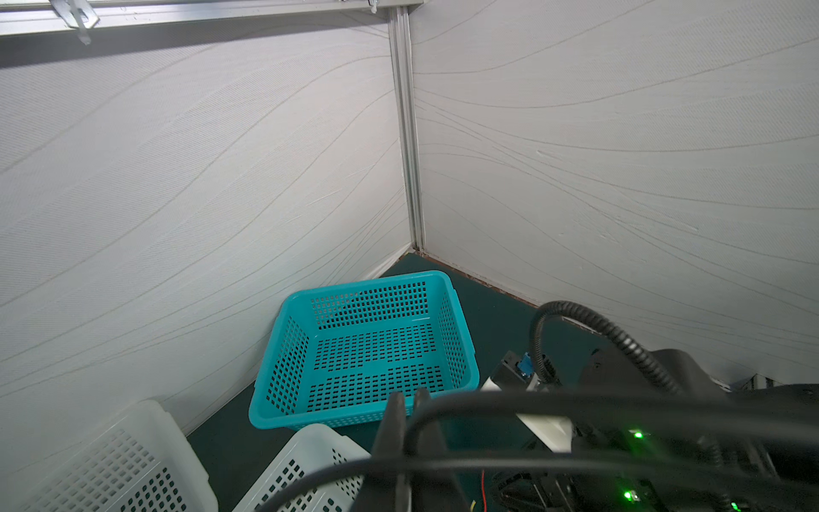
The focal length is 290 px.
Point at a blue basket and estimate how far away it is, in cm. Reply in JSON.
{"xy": [365, 340], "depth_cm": 63.0}
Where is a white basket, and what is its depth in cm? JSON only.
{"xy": [135, 470], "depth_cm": 45.6}
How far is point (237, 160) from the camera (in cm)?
45.7
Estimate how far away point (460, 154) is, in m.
0.668
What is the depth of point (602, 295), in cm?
59.7
